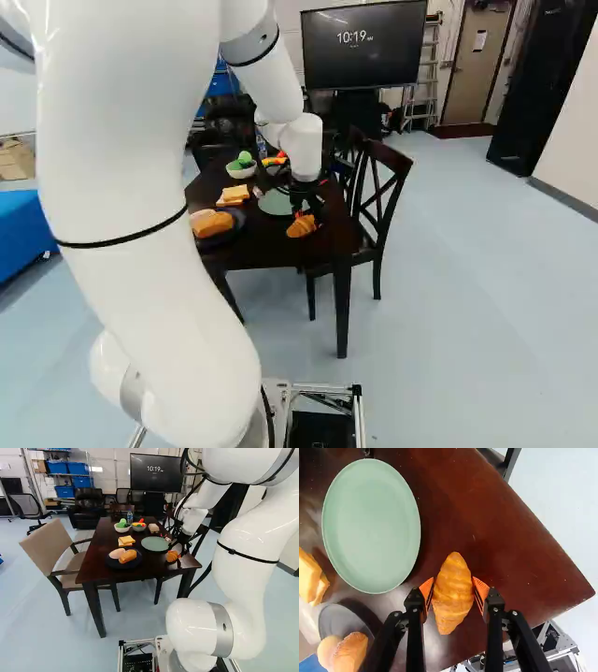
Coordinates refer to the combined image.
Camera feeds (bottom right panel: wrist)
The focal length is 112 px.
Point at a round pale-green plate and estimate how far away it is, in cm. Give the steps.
Pixel: (372, 525)
Edge pixels: (371, 458), (371, 593)
Size in the image = 593 - 458 = 135 px
Actual size ~ 25.3 cm
Distance from the camera = focal length * actual size / size in the image = 112 * 25.3 / 135 = 21.0 cm
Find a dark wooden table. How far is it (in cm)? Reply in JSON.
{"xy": [509, 543], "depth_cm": 17.0}
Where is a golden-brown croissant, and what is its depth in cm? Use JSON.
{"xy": [453, 596], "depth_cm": 15.7}
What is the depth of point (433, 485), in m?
0.185
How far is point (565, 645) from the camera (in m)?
0.366
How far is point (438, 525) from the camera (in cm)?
19.4
